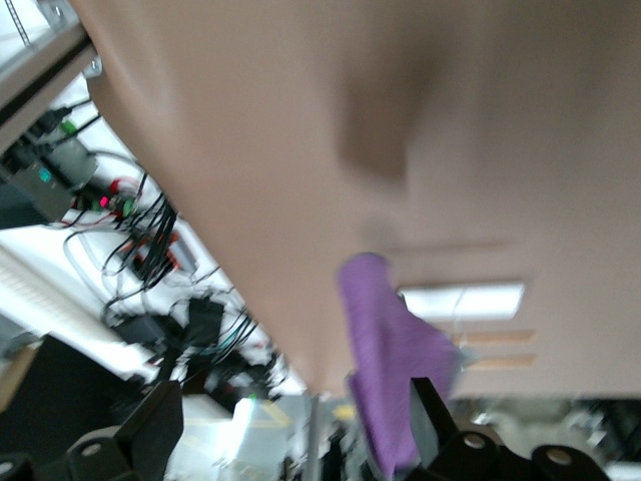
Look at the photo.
| farther object (the towel | pixel (154, 437)) | towel |
